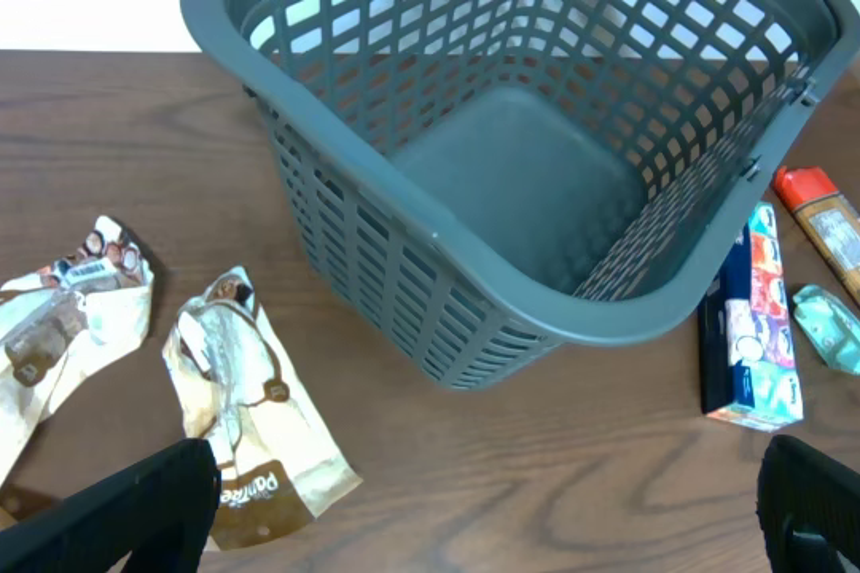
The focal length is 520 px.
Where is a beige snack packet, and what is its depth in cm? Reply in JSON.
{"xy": [247, 406], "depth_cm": 41.3}
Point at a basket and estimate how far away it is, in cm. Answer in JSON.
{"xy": [531, 144], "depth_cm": 60.3}
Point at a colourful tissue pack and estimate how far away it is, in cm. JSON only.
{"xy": [747, 350], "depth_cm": 50.2}
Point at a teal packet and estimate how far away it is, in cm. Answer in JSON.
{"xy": [849, 350], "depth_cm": 55.9}
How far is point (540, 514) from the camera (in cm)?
44.3
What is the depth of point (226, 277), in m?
0.450
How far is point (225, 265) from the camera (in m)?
0.481
